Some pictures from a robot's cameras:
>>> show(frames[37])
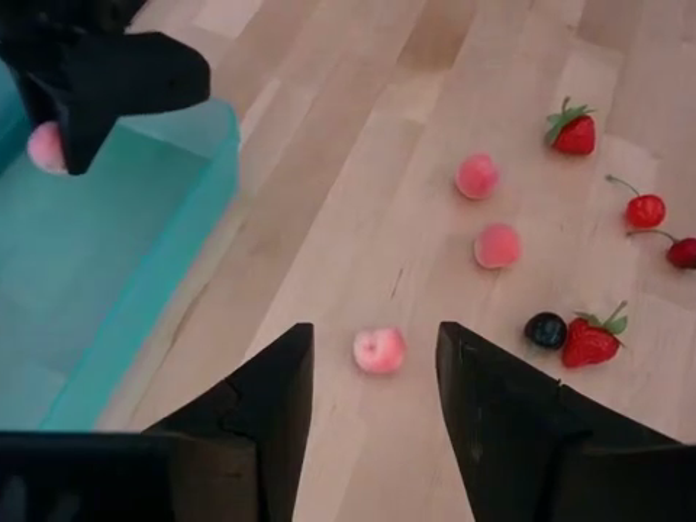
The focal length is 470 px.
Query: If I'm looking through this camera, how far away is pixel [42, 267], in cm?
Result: 32.4 cm
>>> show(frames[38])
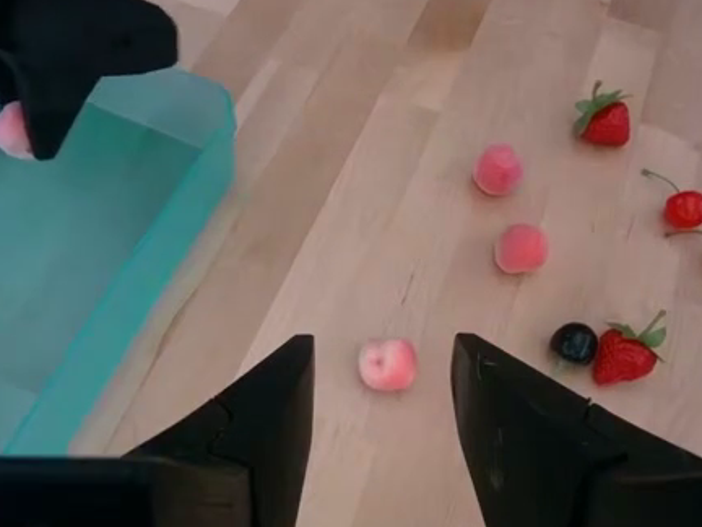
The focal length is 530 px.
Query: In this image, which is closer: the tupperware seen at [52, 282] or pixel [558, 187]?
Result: the tupperware seen at [52, 282]
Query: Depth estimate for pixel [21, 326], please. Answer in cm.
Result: 31.2 cm
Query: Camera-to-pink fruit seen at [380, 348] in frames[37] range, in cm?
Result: 29.4 cm
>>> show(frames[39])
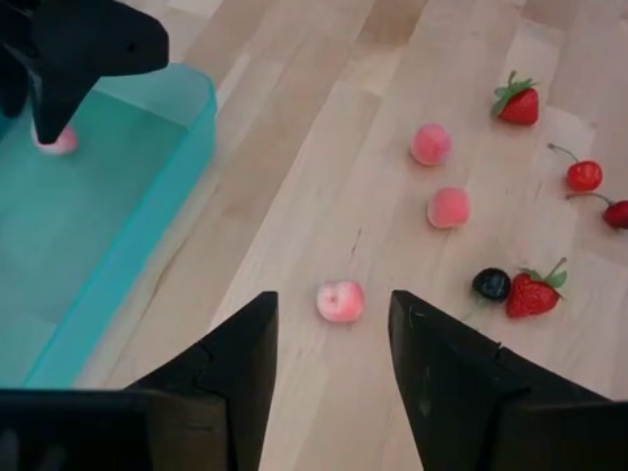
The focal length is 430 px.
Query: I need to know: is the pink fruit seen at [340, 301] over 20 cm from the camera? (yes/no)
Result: yes
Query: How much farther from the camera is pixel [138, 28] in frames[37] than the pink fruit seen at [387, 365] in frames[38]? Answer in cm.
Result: 12.7 cm
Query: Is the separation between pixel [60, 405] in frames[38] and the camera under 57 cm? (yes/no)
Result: yes
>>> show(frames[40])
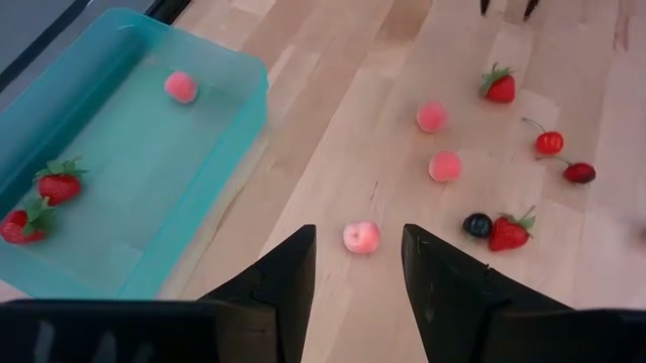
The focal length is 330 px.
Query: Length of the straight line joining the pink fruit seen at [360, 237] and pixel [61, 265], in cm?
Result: 27.5 cm
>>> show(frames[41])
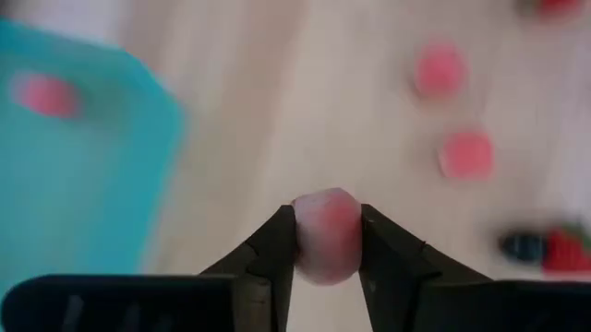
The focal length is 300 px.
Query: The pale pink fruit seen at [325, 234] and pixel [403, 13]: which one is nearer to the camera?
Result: the pale pink fruit seen at [325, 234]
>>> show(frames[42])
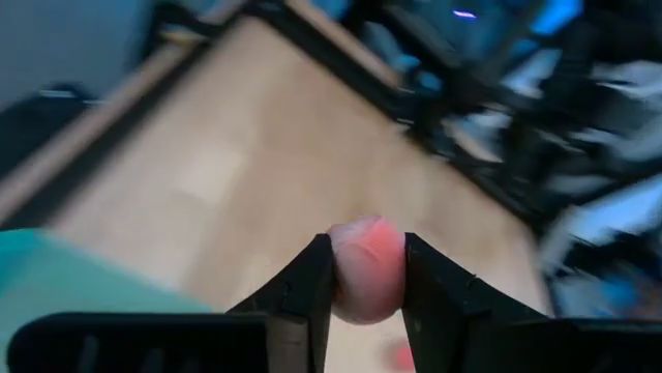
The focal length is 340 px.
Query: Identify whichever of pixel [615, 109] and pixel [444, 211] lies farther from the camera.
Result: pixel [444, 211]
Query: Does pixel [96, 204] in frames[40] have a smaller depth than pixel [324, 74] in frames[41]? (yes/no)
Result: no
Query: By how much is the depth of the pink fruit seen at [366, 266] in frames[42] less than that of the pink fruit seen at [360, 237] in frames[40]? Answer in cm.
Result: 20.2 cm
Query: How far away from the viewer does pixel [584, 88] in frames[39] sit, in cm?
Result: 41.5 cm
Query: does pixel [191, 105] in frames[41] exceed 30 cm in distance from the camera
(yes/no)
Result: no
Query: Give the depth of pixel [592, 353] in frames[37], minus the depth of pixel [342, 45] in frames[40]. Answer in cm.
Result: -10.2 cm
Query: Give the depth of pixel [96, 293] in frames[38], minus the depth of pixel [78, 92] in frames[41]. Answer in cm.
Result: 9.5 cm
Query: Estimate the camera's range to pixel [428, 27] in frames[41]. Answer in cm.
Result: 21.1 cm
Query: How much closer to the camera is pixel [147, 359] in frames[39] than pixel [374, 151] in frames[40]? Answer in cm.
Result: 6.1 cm
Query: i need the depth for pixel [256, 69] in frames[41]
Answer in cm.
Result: 22.0 cm
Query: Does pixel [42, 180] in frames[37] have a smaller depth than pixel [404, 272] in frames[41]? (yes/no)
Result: no
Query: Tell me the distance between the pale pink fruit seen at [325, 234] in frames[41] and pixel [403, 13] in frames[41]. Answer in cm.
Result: 19.3 cm
